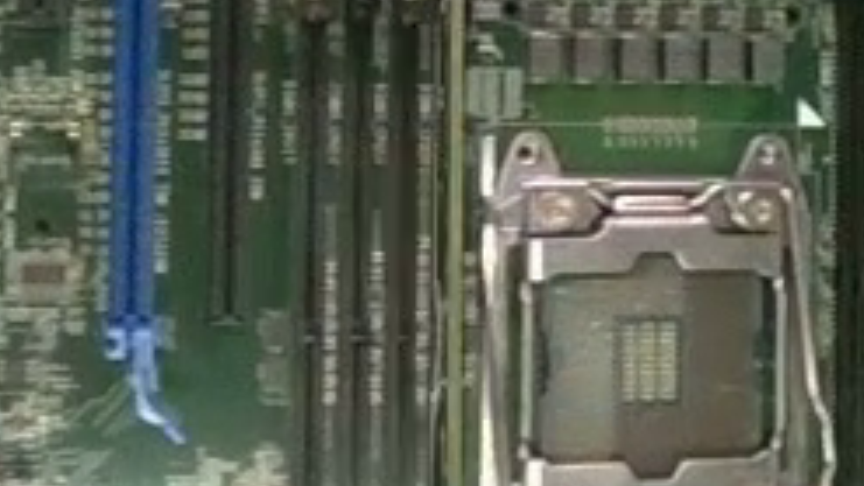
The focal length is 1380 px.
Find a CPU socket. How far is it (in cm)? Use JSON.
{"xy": [655, 421], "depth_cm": 30.7}
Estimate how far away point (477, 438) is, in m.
0.30
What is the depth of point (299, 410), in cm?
29.8
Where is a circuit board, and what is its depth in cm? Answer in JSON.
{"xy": [64, 340], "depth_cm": 29.5}
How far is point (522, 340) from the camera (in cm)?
30.4
